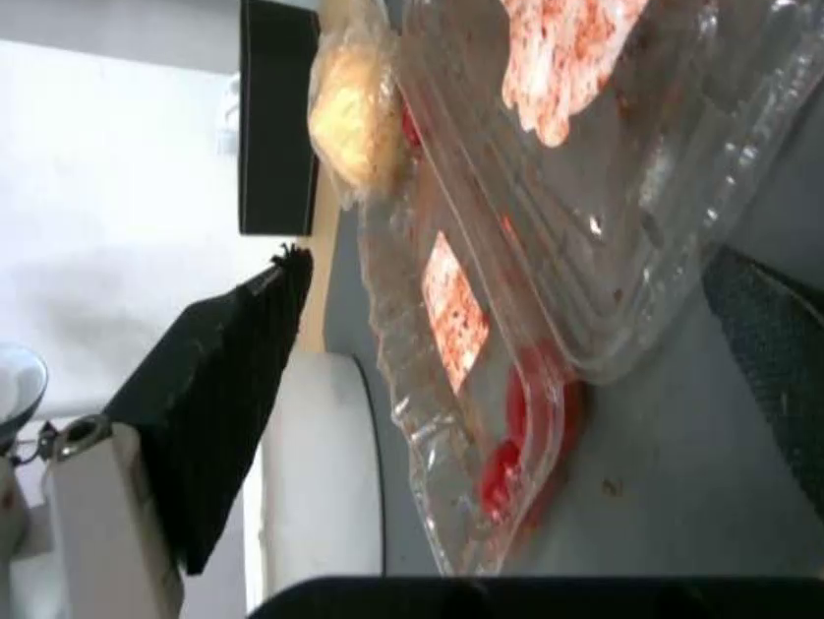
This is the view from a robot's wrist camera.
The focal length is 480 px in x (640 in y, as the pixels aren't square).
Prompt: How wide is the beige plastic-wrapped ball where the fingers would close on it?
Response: around 5.9 centimeters

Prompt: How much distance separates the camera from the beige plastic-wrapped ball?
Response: around 29.8 centimeters

